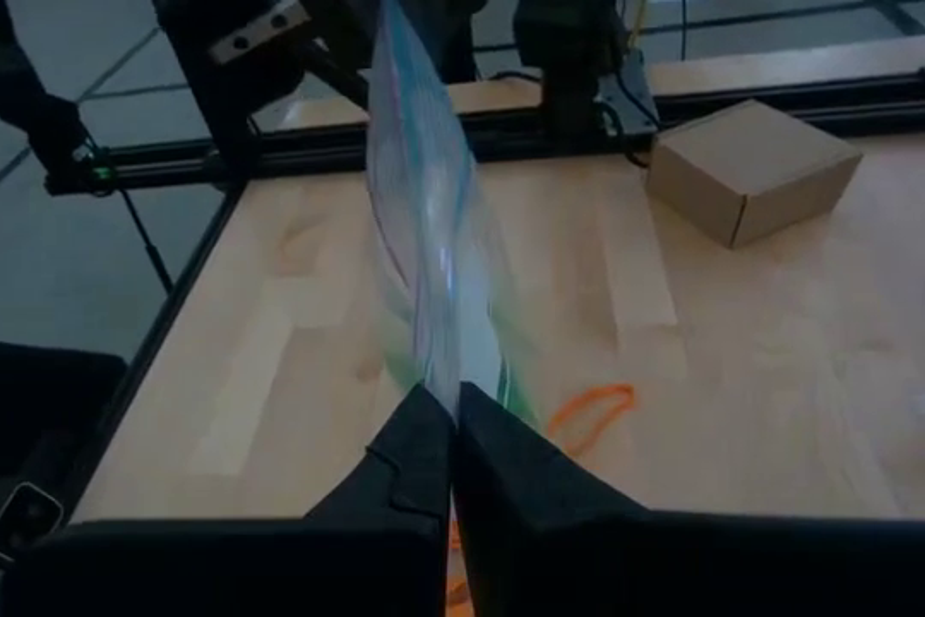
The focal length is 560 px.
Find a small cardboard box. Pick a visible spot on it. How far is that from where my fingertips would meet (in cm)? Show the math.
Where the fingertips would meet: pixel (441, 405), depth ≈ 10.9 cm
Small cardboard box: pixel (751, 172), depth ≈ 42.2 cm
Ahead = object depth - fingertip depth = 42.2 - 10.9 = 31.3 cm
Right of the fingertips ≈ 26.9 cm
Down from the fingertips ≈ -12.5 cm
Total distance = sqrt(ahead^2 + right^2 + down^2) = sqrt(31.3^2 + 26.9^2 + (-12.5)^2) = 43.1 cm
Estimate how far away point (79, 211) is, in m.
2.126
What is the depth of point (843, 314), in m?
0.381
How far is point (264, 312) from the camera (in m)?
0.493
